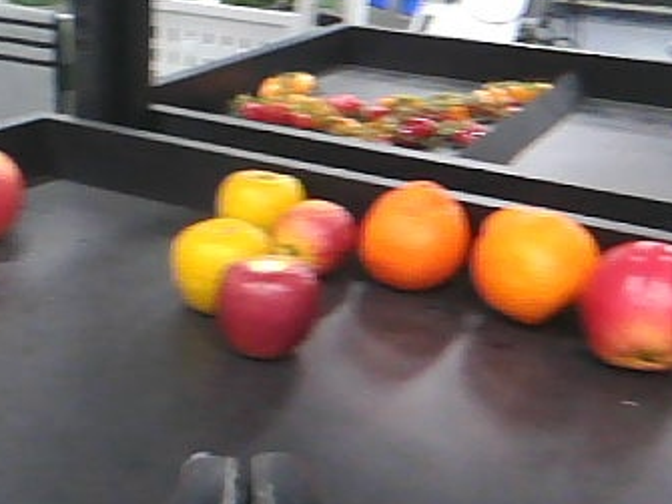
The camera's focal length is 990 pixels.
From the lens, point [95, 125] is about 43.2 inches away.
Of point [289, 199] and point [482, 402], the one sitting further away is point [289, 199].
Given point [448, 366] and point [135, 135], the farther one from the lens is point [135, 135].
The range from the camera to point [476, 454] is 25.6 inches.
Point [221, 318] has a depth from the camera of 29.3 inches.
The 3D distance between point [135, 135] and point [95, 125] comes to 2.2 inches.
